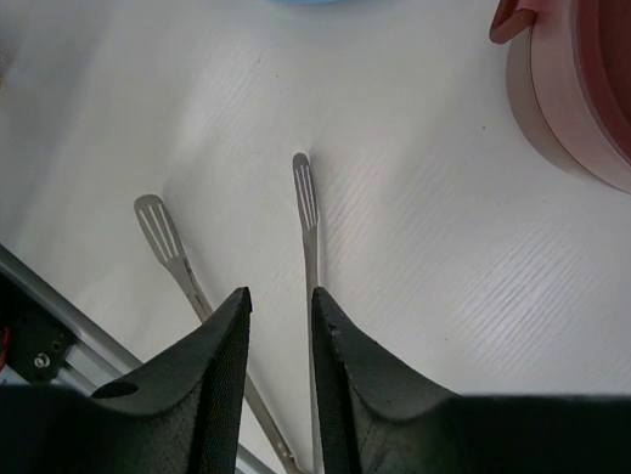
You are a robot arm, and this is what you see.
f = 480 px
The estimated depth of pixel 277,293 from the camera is 14.8 inches.
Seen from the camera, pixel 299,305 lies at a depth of 14.8 inches.
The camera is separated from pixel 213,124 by 14.2 inches.
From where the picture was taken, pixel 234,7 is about 13.4 inches away.
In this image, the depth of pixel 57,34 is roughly 14.7 inches.
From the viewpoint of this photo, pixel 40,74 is 15.2 inches away.
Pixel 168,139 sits 14.6 inches from the camera.
